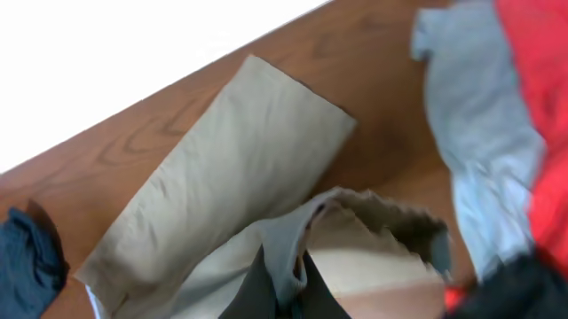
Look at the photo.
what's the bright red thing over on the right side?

it looks like a piece of red fabric, though it's blurry and partly cut off.

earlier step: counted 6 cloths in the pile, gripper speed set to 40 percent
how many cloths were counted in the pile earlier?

6 cloths were counted in the pile.

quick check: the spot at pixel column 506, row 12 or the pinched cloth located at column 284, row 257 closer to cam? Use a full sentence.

In the comparison between the spot at pixel column 506, row 12 and the pinched cloth located at column 284, row 257, the closer to the camera is the pinched cloth located at column 284, row 257.

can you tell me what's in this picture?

a gripper is holding a bit of fabric over a brown wooden surface, with a beige-grey cloth lying there and more blue, red and dark fabric around the edges.

